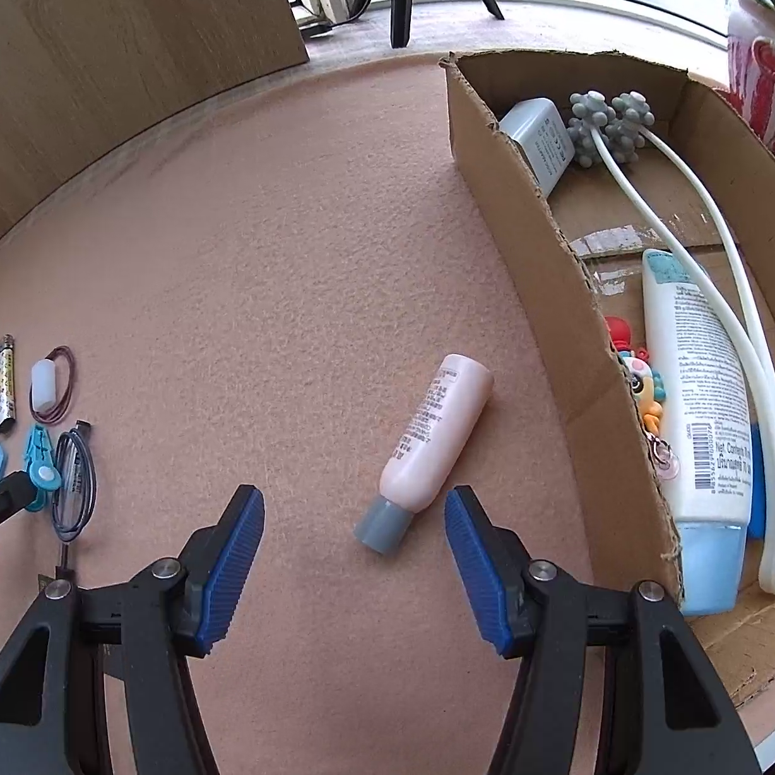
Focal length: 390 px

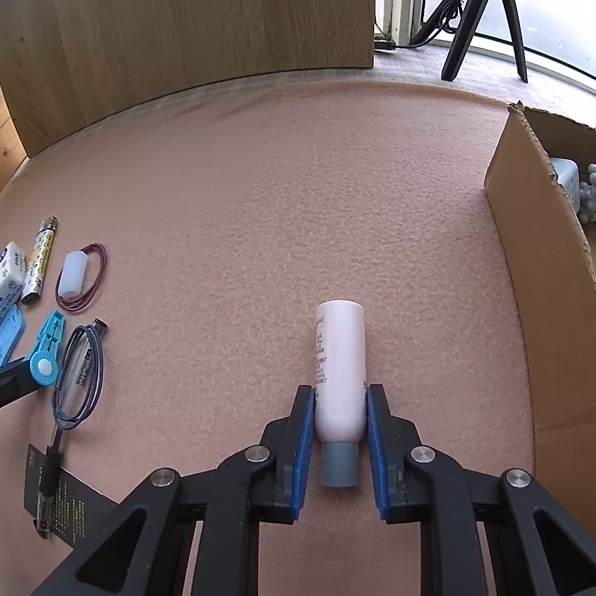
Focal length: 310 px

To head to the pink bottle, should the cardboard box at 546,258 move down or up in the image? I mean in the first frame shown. down
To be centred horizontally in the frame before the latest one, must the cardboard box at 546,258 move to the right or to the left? left
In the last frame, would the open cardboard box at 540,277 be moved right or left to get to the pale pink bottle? left
